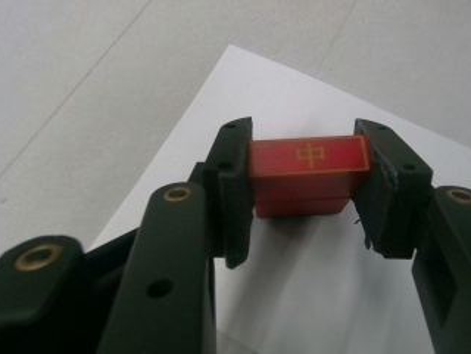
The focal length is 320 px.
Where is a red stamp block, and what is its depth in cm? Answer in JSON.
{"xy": [308, 176], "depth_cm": 7.7}
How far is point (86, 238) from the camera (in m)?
0.118
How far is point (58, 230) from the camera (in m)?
0.118
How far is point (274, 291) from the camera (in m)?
0.112
